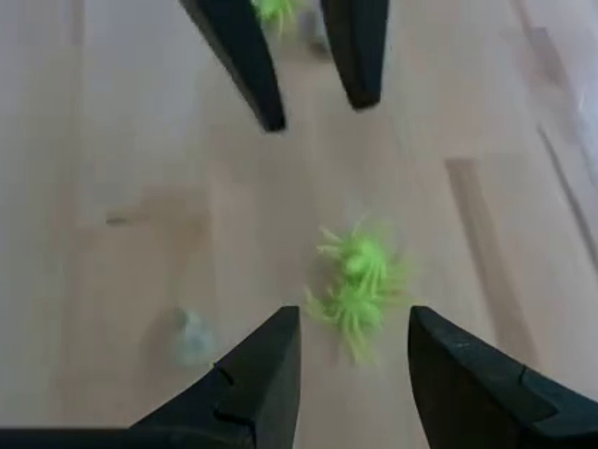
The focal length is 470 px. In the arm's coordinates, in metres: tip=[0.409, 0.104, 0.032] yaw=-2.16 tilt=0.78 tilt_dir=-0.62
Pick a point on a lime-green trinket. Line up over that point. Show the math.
Lime-green trinket: at (356, 286)
Going straight down, the gripper lands at: (350, 363)
Offset right in the image ≈ 0.002 m
Offset up in the image ≈ 0.023 m
Image right, in the arm's axes = (cos(yaw), sin(yaw)) = (cos(-2.16), sin(-2.16)) = (-0.556, -0.831)
Image up, in the arm's axes = (-sin(yaw), cos(yaw)) = (0.831, -0.556)
Move = offset right × image right + offset up × image up = 0.002 × (-0.556, -0.831) + 0.023 × (0.831, -0.556) = (0.018, -0.014) m
Target = tip + move = (0.409, 0.104) + (0.018, -0.014) = (0.427, 0.090) m
Length of the move = √(0.018² + (-0.014)²) = 0.023 m
Lined up before the move (within 0.02 m)? 0.023 ≥ 0.02, so no
